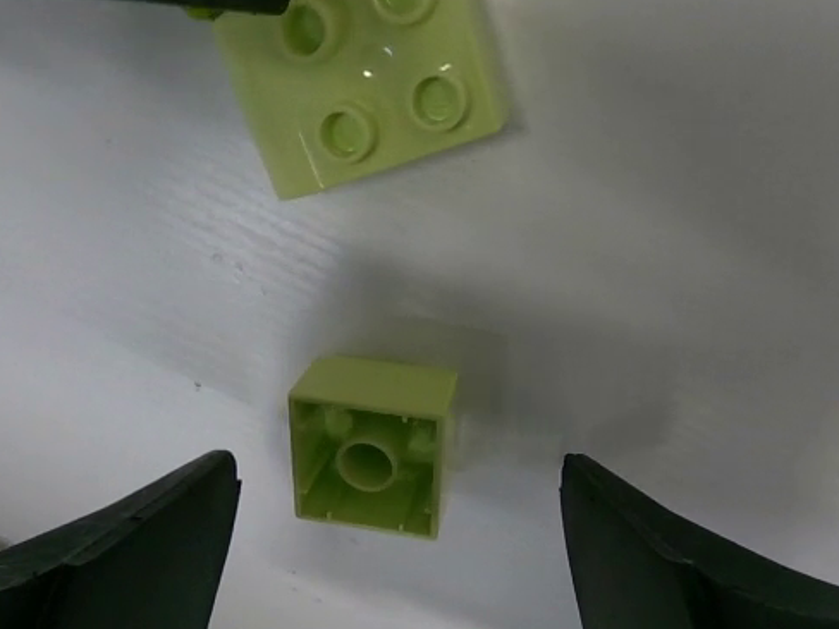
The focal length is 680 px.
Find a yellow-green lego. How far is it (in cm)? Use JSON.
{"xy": [370, 421], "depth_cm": 13.8}
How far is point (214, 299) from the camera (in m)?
0.15
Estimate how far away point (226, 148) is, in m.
0.14
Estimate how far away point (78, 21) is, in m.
0.13
